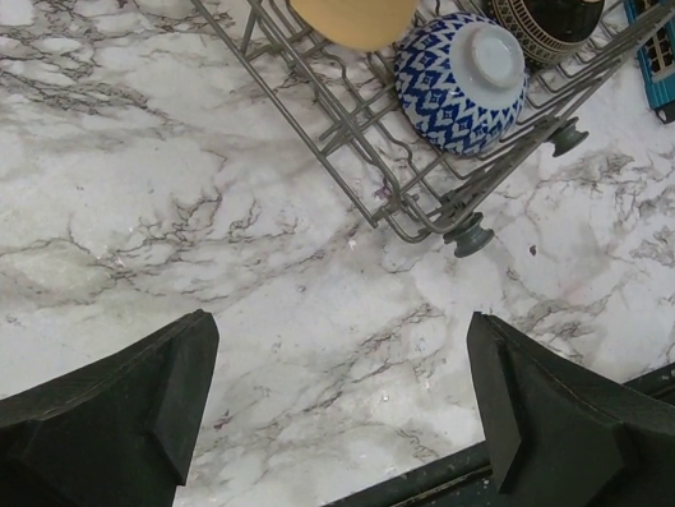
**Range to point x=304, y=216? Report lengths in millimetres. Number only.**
368

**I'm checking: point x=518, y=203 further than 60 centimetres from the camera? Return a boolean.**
false

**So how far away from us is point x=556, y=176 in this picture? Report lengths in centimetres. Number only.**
45.6

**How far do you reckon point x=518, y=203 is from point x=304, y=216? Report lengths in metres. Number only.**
0.197

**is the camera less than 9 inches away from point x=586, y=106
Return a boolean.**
false

